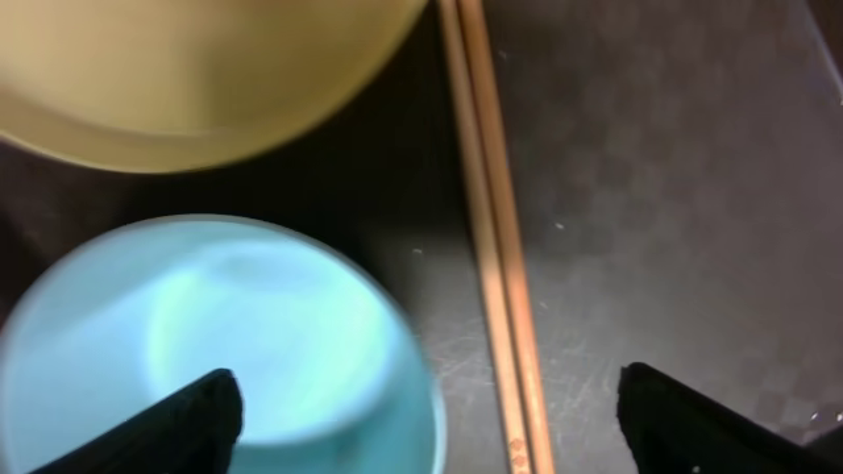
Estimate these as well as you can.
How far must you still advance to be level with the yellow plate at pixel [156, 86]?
Around 2.9 in forward.
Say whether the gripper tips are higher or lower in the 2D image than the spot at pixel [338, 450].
In the 2D image, the gripper tips appear higher than the spot at pixel [338, 450].
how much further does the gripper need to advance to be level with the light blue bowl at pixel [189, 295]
Roughly 2.2 in.
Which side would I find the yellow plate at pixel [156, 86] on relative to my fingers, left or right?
Pretty sure it's left.
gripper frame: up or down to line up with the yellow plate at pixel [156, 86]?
It's up.
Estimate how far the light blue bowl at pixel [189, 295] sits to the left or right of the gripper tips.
I'd say 3.3 in left.
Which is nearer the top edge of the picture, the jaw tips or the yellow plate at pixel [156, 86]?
The yellow plate at pixel [156, 86] is nearer the top of the picture than the jaw tips.
